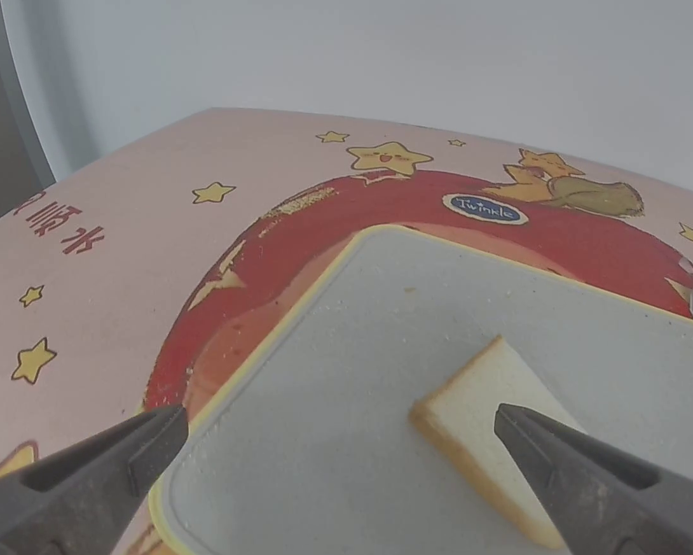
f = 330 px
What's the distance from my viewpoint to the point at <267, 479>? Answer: 4.2 in.
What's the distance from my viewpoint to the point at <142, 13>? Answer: 15.8 in.
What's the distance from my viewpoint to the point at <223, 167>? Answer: 11.9 in.
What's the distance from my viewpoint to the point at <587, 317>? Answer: 6.1 in.
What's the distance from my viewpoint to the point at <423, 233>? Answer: 8.3 in.
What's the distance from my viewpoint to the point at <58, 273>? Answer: 7.4 in.
